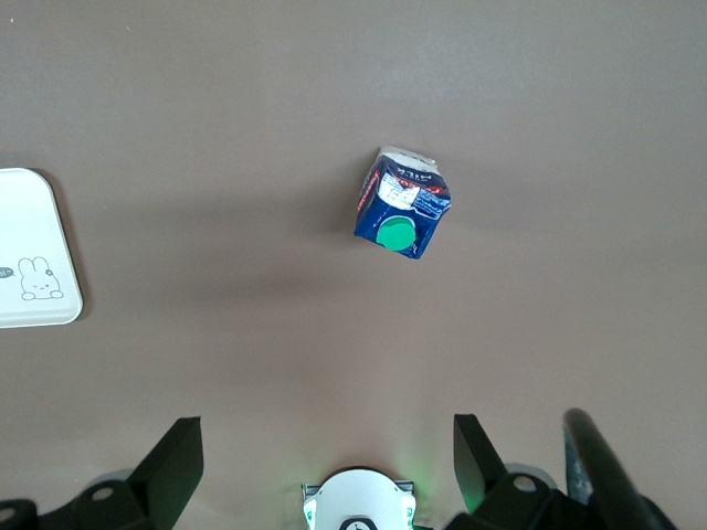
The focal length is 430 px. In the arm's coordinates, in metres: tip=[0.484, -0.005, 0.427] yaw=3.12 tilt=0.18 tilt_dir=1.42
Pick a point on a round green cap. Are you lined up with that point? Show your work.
Round green cap: at (396, 236)
Spot straight below the gripper: (351, 217)
Gap right in the image ~ 0.044 m
Gap up in the image ~ 0.019 m, ignoring height (the point only appears below the landing spot because of the viewpoint)
Image right, in the arm's axes = (cos(yaw), sin(yaw)) = (cos(3.12), sin(3.12)) = (-1.000, 0.022)
Image up, in the arm's axes = (-sin(yaw), cos(yaw)) = (-0.022, -1.000)
Move = gap right * image right + gap up * image up = 0.044 * (-1.000, 0.022) + 0.019 * (-0.022, -1.000) = (-0.044, -0.018) m
Target = tip + move = (0.484, -0.005) + (-0.044, -0.018) = (0.440, -0.023) m
Length of the move = sqrt((-0.044)**2 + (-0.018)**2) = 0.048 m
Lined up (within 0.02 m)? 0.048 >= 0.02, so no
